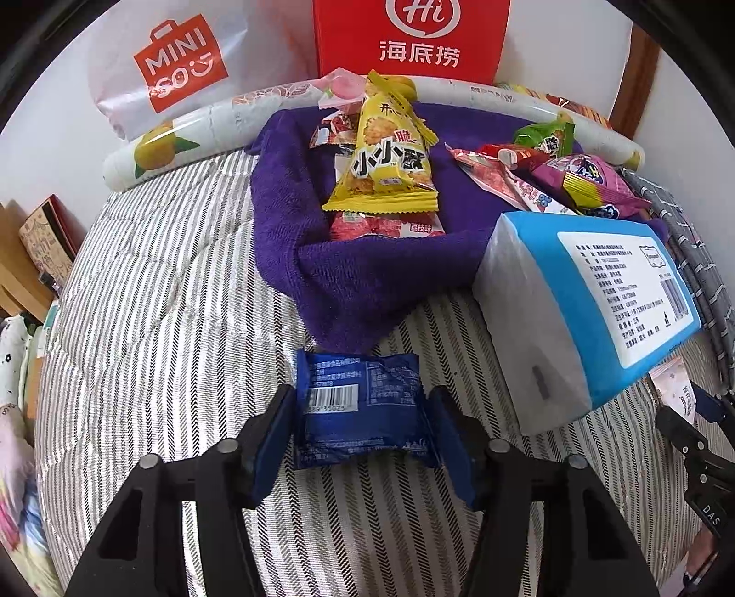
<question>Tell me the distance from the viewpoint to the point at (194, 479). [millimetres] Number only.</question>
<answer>61</answer>
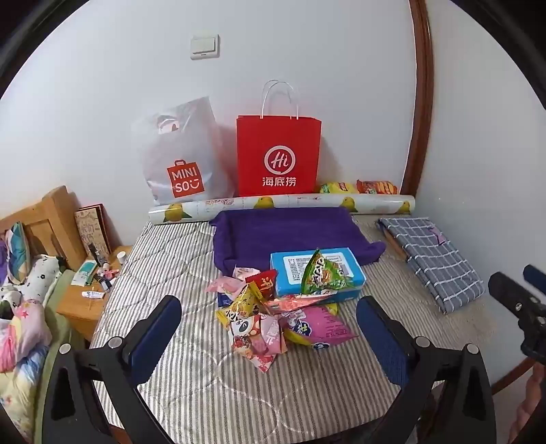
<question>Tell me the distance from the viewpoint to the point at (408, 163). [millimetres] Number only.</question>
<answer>704</answer>
